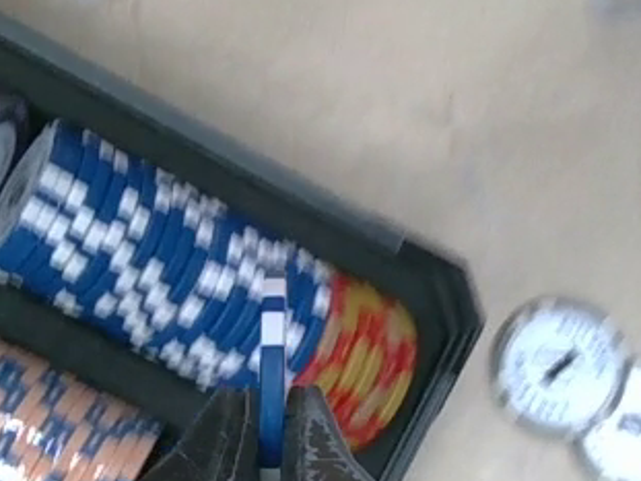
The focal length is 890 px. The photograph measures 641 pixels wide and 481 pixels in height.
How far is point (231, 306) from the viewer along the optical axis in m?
0.201

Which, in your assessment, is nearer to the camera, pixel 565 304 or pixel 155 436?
pixel 155 436

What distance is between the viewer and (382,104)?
0.890ft

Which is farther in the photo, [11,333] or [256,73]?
[256,73]

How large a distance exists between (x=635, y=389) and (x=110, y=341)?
157 mm

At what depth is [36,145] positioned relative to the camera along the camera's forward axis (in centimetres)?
21.2

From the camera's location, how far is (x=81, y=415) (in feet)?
0.649

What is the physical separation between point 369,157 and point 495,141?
0.129 feet

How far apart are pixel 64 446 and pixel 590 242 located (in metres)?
0.166

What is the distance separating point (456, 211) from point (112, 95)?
11.0 cm

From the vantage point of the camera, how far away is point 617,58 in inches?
10.89

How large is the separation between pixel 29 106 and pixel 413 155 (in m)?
0.113

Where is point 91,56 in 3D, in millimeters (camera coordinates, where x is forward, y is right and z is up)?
(267, -69, 55)

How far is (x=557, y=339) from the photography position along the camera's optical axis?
265 millimetres

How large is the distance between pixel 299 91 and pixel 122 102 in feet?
0.232

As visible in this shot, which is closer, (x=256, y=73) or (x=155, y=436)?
(x=155, y=436)

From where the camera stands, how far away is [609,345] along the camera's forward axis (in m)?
0.266

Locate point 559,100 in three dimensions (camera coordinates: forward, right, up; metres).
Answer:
(0.275, 0.074, 0.043)

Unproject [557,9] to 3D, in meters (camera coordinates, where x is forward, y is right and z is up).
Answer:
(0.277, 0.074, 0.072)

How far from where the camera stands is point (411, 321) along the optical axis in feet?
0.696

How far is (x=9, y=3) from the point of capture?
26.7cm
